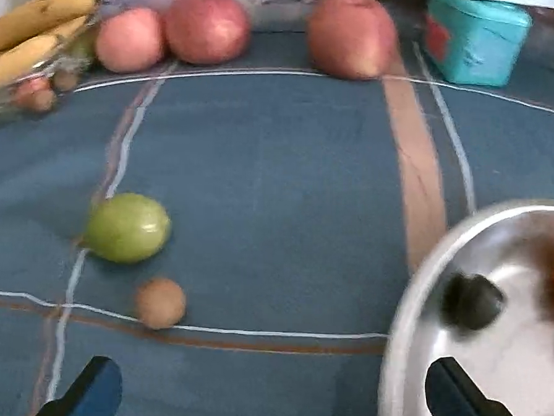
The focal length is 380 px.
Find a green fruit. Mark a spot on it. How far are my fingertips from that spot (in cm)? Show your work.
Where the fingertips would meet: at (274, 358), depth ≈ 12.9 cm
Green fruit: at (126, 229), depth ≈ 18.7 cm
Ahead = object depth − fingertip depth = 18.7 − 12.9 = 5.8 cm
Right of the fingertips ≈ -7.6 cm
Down from the fingertips ≈ -4.9 cm
Total distance = √(ahead² + right² + down²) = √(5.8² + (-7.6)² + (-4.9)²) = 10.7 cm
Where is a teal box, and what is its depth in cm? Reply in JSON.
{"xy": [473, 39], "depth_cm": 24.1}
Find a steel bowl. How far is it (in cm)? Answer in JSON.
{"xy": [532, 360], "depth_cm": 16.3}
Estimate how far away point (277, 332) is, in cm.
18.2
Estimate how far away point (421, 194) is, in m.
0.214
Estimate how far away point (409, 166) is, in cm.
22.5
